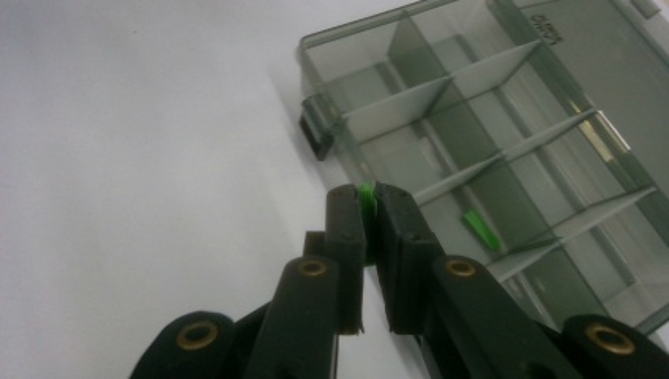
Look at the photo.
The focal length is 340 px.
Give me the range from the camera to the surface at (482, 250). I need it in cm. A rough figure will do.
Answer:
19 cm
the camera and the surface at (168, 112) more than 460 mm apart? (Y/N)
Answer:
N
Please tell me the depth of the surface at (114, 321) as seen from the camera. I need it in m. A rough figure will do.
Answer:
0.16 m
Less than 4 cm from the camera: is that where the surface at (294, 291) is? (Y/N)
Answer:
N
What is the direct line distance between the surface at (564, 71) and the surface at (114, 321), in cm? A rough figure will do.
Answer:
27 cm
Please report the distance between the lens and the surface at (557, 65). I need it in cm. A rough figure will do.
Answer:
19 cm
